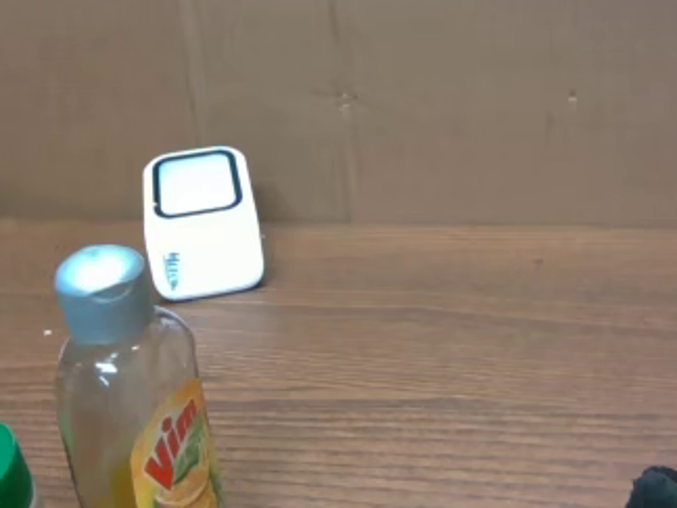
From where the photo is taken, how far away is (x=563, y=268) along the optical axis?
0.541 metres

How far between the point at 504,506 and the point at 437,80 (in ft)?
1.222

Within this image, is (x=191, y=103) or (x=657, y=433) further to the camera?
(x=191, y=103)

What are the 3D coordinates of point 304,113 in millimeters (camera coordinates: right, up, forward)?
(-33, 130, 628)

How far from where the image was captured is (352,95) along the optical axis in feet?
2.001

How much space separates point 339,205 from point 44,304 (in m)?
0.283

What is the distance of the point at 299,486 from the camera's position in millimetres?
351

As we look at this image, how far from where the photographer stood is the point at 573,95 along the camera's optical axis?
0.565 metres

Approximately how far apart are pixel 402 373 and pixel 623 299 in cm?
17.8

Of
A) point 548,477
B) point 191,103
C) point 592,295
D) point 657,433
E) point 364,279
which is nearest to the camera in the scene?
point 548,477

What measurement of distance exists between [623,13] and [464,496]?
0.392 meters

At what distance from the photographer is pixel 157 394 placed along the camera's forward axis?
0.238 metres

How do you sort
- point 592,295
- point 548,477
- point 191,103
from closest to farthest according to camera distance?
point 548,477
point 592,295
point 191,103

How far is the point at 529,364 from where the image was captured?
1.413 feet

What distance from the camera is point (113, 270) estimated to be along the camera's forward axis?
0.225 meters

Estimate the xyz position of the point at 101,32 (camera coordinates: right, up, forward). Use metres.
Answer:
(-0.230, 0.214, 0.641)

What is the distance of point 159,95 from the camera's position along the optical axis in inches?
25.80

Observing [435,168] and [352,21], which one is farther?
[435,168]

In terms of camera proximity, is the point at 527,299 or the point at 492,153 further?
the point at 492,153

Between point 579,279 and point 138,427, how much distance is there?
1.269 feet

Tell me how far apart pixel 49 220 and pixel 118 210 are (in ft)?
0.274

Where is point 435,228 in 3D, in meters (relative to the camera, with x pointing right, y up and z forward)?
(0.088, 0.023, 0.629)

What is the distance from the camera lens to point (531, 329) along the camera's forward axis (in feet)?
1.533
